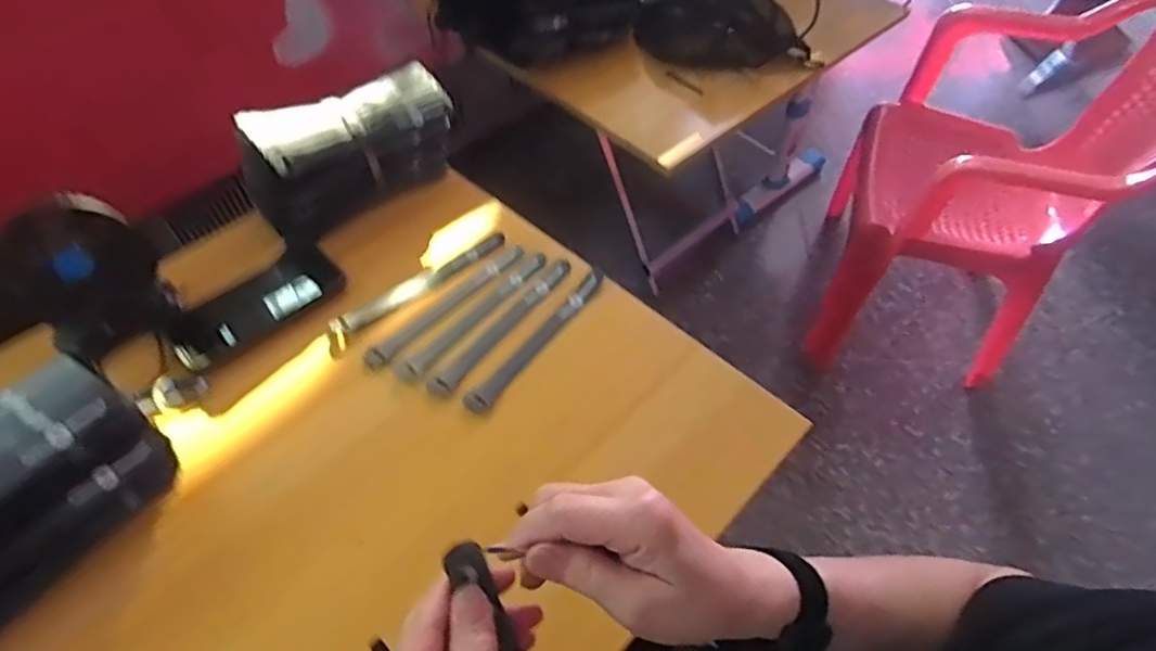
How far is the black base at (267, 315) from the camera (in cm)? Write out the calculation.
Opposite edges: (174, 357), (330, 260)
Physical size ≈ 18.0 cm
Apparent size = √((330 − 174)² + (357 − 260)²) = 184 px
Focal length ≈ 650 px
Distance from the camera = focal length × physical size / apparent size = 650 × 18.0 / 184 = 63.6 cm
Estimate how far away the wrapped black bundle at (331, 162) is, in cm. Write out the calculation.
Opposite edges: (241, 172), (455, 109)
Physical size ≈ 24.2 cm
Apparent size = √((455 − 241)² + (172 − 109)²) = 223 px
Distance from the camera = focal length × physical size / apparent size = 650 × 24.2 / 223 = 70.5 cm
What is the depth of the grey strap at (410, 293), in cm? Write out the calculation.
Opposite edges: (328, 348), (498, 232)
Physical size ≈ 21.0 cm
Apparent size = √((498 − 328)² + (348 − 232)²) = 206 px
Distance from the camera = focal length × physical size / apparent size = 650 × 21.0 / 206 = 66.3 cm
